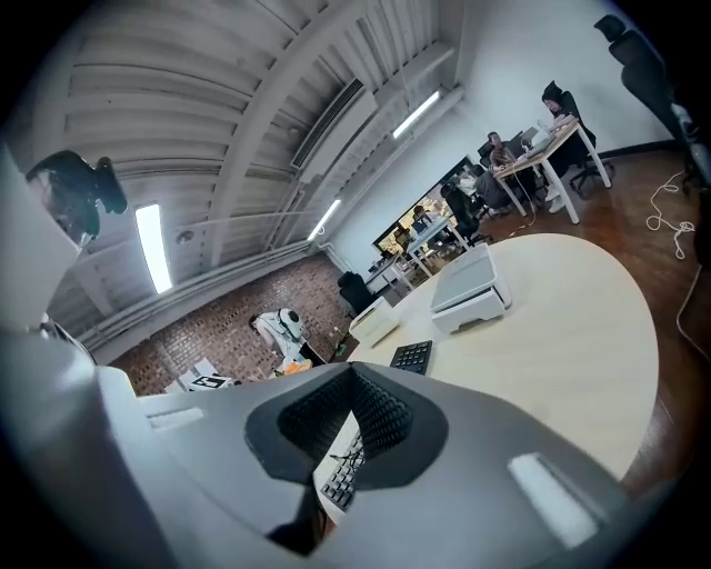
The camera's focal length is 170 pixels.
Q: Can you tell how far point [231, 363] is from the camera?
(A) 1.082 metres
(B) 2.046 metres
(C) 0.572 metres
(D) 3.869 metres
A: B
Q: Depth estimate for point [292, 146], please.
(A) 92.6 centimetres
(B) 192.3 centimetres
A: B
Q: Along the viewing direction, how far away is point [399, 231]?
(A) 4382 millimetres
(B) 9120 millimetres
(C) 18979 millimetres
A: A
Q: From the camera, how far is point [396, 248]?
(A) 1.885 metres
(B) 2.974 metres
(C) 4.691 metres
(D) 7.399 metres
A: C
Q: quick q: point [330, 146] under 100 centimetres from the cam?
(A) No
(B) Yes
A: A
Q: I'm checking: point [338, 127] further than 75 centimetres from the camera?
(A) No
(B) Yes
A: B
